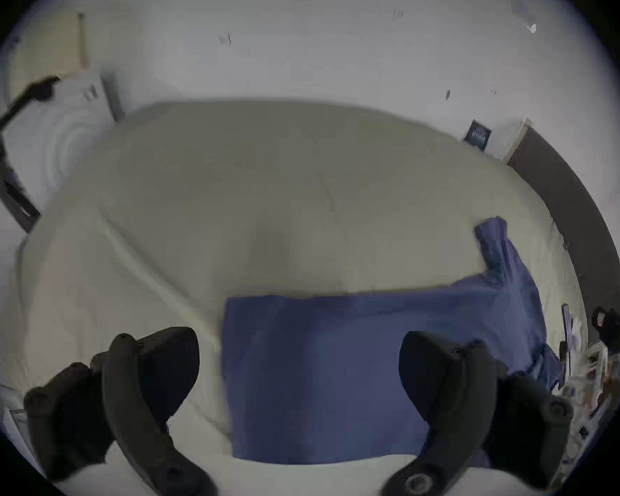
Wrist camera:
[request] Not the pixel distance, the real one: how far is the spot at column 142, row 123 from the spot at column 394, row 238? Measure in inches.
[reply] 31.2 inches.
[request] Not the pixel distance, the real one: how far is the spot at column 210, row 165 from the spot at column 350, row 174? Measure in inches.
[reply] 10.2 inches.
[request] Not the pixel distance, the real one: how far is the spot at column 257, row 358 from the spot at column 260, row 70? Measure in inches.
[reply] 35.1 inches.
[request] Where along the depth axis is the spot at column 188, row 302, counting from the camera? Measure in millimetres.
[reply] 191 millimetres.
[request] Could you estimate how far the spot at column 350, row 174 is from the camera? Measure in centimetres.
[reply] 34.8 centimetres.
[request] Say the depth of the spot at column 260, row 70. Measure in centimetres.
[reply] 55.7 centimetres.
